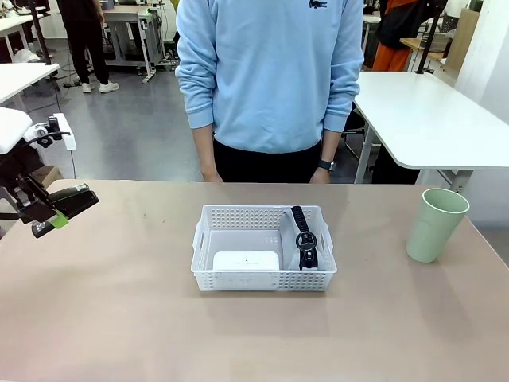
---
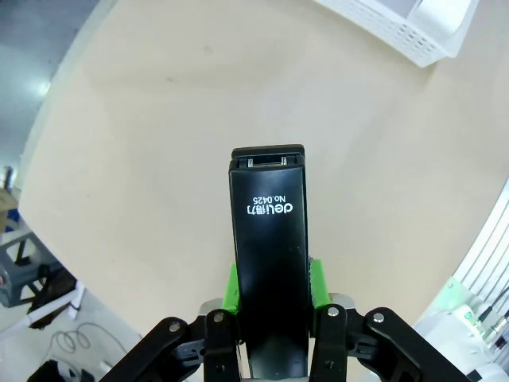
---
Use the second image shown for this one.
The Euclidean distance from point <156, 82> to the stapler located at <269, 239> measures 30 cm.
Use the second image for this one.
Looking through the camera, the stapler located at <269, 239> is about 12 cm away.
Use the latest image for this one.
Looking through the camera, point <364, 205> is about 33 cm away.
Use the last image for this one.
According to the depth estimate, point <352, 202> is 33 cm from the camera.
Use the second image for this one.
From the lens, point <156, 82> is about 33 cm away.
